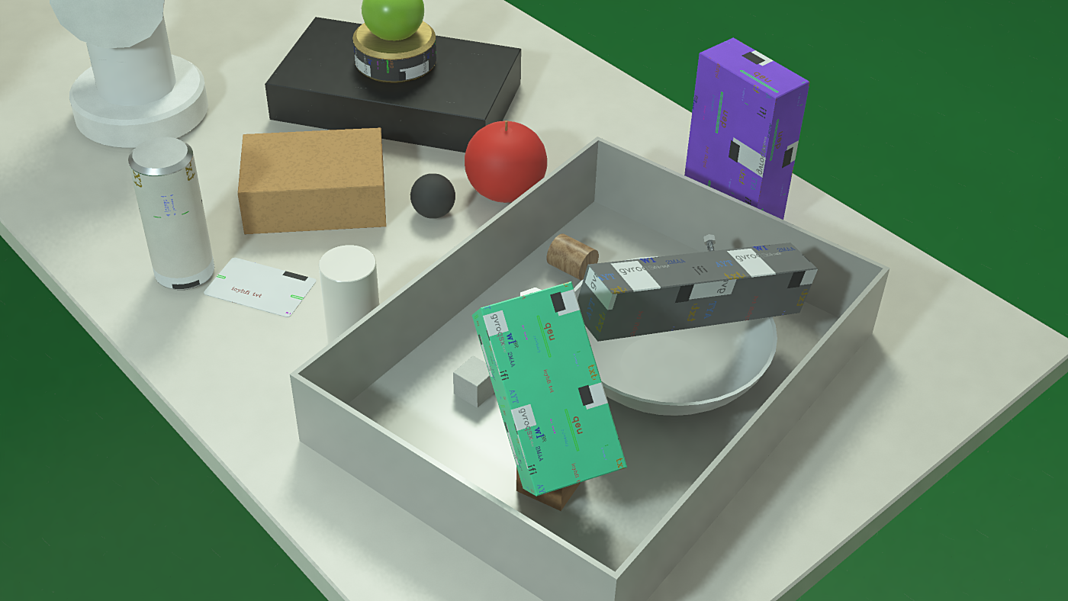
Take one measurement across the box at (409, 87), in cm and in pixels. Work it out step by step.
Real span ≈ 24.5 cm
Endpoints: (276, 67), (510, 103)
Apparent span = √((510 - 276)² + (103 - 67)²) = 237 px
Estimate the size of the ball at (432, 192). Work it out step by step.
Real span ≈ 4.2 cm
Endpoints: (432, 173), (432, 218)
Apparent span = 218 - 173 = 45 px
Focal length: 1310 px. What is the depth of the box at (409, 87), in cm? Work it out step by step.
Distance from the camera = focal length · real span / apparent span = 1310 · 24.5 / 237 = 135.4 cm
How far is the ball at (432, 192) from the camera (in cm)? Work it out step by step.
Distance from the camera = focal length · real span / apparent span = 1310 · 4.2 / 45 = 122.3 cm
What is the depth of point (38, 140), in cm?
132.6
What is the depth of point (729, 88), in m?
1.155
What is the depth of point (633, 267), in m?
1.001
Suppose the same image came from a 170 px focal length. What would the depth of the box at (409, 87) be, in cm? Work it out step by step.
Distance from the camera = focal length · real span / apparent span = 170 · 24.5 / 237 = 17.6 cm
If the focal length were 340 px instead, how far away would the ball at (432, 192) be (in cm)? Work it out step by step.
Distance from the camera = focal length · real span / apparent span = 340 · 4.2 / 45 = 31.7 cm
